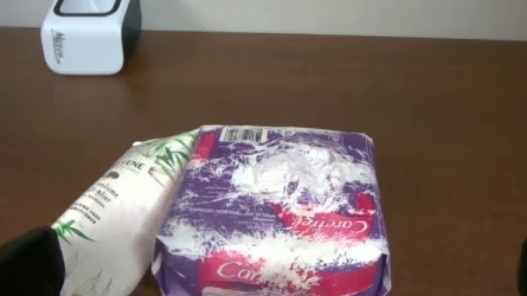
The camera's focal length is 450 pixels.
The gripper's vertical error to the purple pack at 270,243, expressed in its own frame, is 4 inches down.
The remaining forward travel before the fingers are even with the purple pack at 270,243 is 4 inches.
